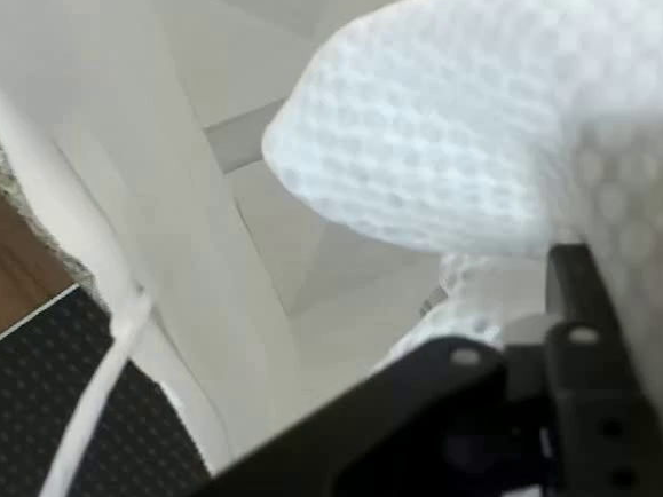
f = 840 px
**Question:** Check: the spot at (x=522, y=306) nearer than 9cm to camera?
A. Yes
B. No
**Answer:** B

**Question:** Could you estimate how far the spot at (x=604, y=308) is from the camera?
A. 13.6cm
B. 21.1cm
**Answer:** A

**Question:** Does the spot at (x=370, y=450) appear closer to the camera than the spot at (x=234, y=125) in this picture?
A. Yes
B. No
**Answer:** A

**Question:** How far does the camera sit from the spot at (x=389, y=198)?
A. 5.9cm
B. 17.6cm
C. 3.4cm
D. 10.2cm
**Answer:** B

**Question:** Report the depth value at the spot at (x=569, y=321).
A. 7.9cm
B. 4.8cm
C. 13.1cm
D. 21.6cm
**Answer:** C

**Question:** distance from camera to the spot at (x=593, y=323)?
A. 12.9cm
B. 26.6cm
C. 113.1cm
D. 54.9cm
**Answer:** A

